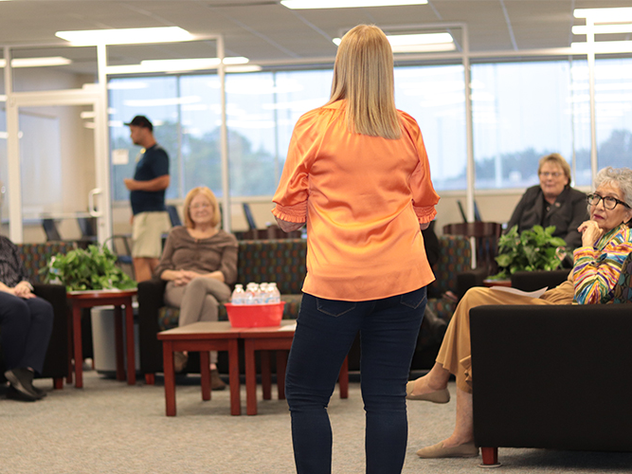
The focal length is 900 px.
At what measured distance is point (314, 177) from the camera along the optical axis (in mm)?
2182

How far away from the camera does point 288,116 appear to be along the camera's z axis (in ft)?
38.2

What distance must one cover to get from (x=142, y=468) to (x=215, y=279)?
2.34 meters

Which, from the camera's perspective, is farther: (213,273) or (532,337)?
(213,273)

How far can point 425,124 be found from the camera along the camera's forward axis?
9579mm

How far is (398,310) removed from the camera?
220 cm

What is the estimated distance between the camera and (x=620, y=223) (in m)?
3.39

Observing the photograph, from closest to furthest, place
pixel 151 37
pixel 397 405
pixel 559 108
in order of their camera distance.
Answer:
pixel 397 405
pixel 151 37
pixel 559 108

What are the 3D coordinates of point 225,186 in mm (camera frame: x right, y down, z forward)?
(-935, -526, 9316)

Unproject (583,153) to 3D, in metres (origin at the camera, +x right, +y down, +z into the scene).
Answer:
(2.92, -0.92, 9.90)

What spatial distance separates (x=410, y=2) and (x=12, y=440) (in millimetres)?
5581

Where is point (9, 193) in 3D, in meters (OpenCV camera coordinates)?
(-3.29, -0.46, 9.56)

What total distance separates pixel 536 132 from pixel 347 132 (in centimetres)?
1001

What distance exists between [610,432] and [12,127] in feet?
26.1

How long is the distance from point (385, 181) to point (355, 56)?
31 centimetres

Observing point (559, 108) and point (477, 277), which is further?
point (559, 108)

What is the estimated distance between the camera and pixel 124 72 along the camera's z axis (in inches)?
371

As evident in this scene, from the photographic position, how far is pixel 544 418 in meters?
3.12

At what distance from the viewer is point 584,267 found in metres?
3.30

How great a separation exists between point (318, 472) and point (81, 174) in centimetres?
785

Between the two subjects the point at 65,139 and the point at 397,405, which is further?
the point at 65,139

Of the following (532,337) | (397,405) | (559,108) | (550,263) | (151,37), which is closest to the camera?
(397,405)

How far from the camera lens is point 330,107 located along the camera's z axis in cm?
218
